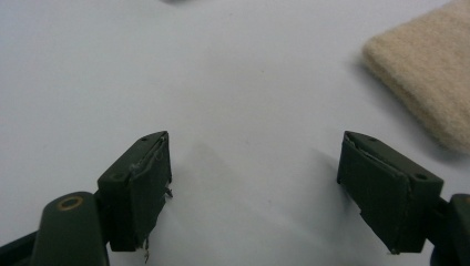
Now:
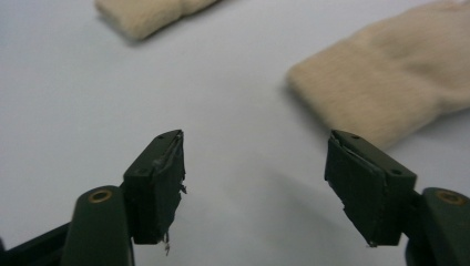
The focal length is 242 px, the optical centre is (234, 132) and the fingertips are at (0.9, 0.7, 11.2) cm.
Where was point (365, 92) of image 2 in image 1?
out of view
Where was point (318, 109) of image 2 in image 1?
[411, 89]
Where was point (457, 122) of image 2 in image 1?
out of view
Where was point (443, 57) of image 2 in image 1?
out of view
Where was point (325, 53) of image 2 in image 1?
[415, 25]
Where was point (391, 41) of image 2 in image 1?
out of view
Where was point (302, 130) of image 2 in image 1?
[383, 113]
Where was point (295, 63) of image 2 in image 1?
[375, 35]
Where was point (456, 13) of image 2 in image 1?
out of view
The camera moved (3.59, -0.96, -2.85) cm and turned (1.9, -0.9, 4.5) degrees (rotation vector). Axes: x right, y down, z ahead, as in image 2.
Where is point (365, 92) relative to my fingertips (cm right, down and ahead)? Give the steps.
In image 1: out of view, so can't triangulate
Depth ~ 13.8 cm
Right of the camera = (x - centre x) * depth / focal length = (365 - 234) * 13.8 / 242 = 7.5 cm
Down from the camera = (y - centre y) * depth / focal length = (92 - 132) * 13.8 / 242 = -2.3 cm
From the fingertips = (right, down, depth) - fingertips = (7.5, -2.3, 13.8) - (0.9, 0.7, 11.2) = (6.6, -3.0, 2.6) cm
Would the fingertips close on that exact spot? no
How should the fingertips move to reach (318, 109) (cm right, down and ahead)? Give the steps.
In image 1: (411, 89)
Lens distortion: small
With the camera's turn undone = (411, 89) rotated by (-1.9, 0.9, -4.5) degrees = (412, 83)
Parallax in x = 412 - 318 = 94 px
Pixels from centre = 412 - 234 = 178 px
Depth = (focal length * move right - pixels from centre * move ahead) / parallax = (242 * 3.59 - 178 * (-2.85)) / 94 = (868.78 - (-507.3)) / 94 = 1376.08 / 94 = 14.6 cm
Right of the camera = (x - centre x) * depth / focal length = (318 - 234) * 14.6 / 242 = 5.1 cm
Down from the camera = (y - centre y) * depth / focal length = (109 - 132) * 14.6 / 242 = -1.4 cm
From the fingertips = (right, down, depth) - fingertips = (5.1, -1.4, 14.6) - (0.9, 0.7, 11.2) = (4.2, -2.1, 3.4) cm
Would the fingertips close on that exact spot? no
